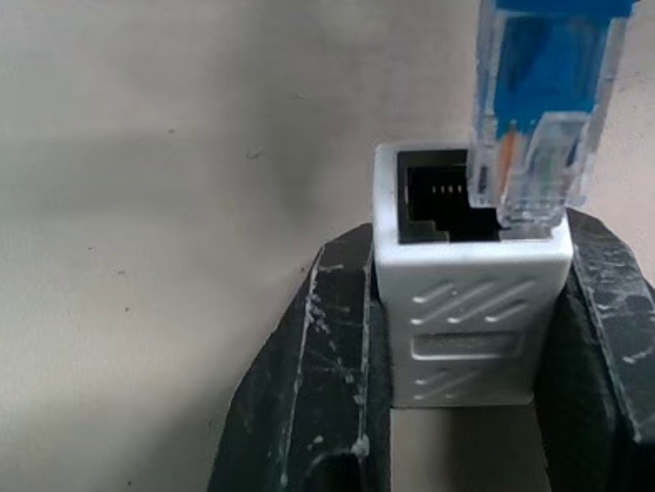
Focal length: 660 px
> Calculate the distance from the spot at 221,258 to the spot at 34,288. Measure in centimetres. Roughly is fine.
3 centimetres
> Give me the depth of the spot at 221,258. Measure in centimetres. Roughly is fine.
11 centimetres
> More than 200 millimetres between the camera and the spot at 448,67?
No
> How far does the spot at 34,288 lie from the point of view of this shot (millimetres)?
107 millimetres
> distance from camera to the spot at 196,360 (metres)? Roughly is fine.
0.10 metres
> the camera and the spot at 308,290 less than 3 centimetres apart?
No
